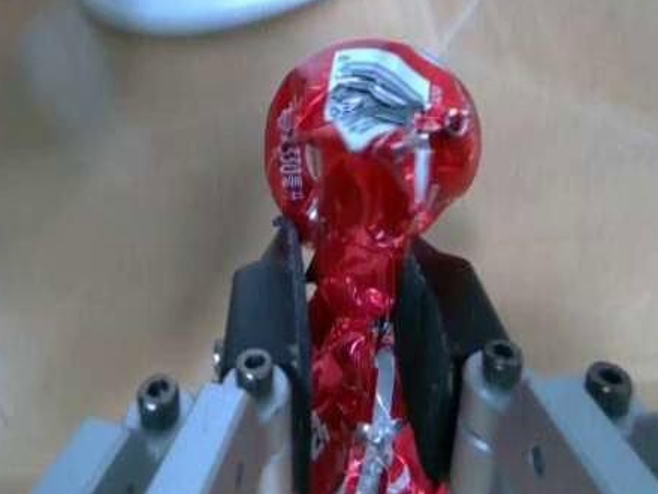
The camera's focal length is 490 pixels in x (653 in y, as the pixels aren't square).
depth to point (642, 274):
18.4 centimeters.
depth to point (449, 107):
12.3 centimeters.
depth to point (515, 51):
24.6 centimeters.
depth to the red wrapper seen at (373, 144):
11.6 centimeters.
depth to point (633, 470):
6.7 centimeters.
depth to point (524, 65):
24.1 centimeters.
